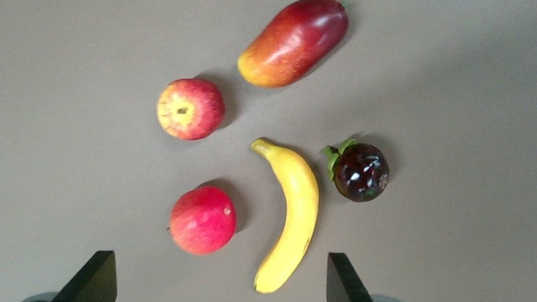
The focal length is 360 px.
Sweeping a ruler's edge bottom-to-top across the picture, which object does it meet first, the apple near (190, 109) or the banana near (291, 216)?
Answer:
the banana
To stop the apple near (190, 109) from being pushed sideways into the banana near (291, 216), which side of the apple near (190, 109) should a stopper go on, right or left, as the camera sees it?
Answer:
right
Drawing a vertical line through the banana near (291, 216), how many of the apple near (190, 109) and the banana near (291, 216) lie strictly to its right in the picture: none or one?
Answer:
none
